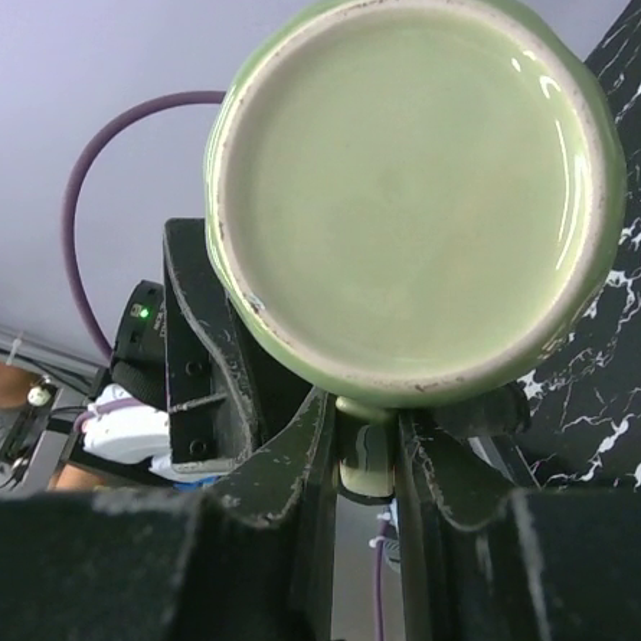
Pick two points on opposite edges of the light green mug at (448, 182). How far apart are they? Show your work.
True size ~ 7.3 cm
Opposite edges: (210, 254), (615, 133)
Size in the image = sqrt((615 - 210)**2 + (254 - 133)**2) = 423 px
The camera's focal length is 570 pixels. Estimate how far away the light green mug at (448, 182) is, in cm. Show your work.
Distance from the camera = focal length * true size / size in the image = 570 * 7.3 / 423 = 9.8 cm
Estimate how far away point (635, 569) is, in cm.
3.1
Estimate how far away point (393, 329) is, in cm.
10.0
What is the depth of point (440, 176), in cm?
9.7
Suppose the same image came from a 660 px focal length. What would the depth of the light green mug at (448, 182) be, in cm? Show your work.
Distance from the camera = focal length * true size / size in the image = 660 * 7.3 / 423 = 11.4 cm
